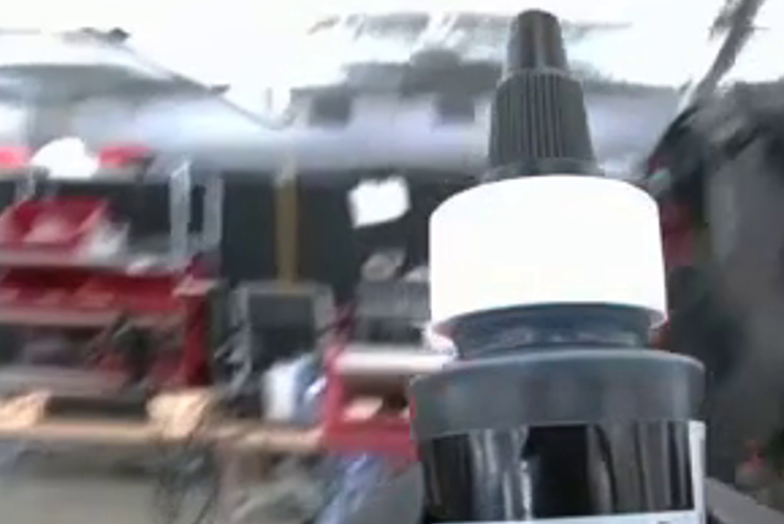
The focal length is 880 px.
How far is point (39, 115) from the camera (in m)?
4.583
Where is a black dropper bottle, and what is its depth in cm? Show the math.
Pixel: (557, 416)
Endpoints: (416, 441), (701, 427)
Size in the image = √((701 − 416)² + (441 − 427)²) = 285 px
Real size ≈ 3.1 cm
Distance = focal length × real size / size in the image = 880 × 3.1 / 285 = 9.6 cm
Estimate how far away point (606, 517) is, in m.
0.089
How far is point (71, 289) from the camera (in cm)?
451.2
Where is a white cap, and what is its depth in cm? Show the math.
Pixel: (538, 240)
Endpoints: (432, 256), (660, 247)
Size in the image = √((660 − 432)² + (256 − 247)²) = 228 px
Real size ≈ 2.5 cm
Distance = focal length × real size / size in the image = 880 × 2.5 / 228 = 9.6 cm
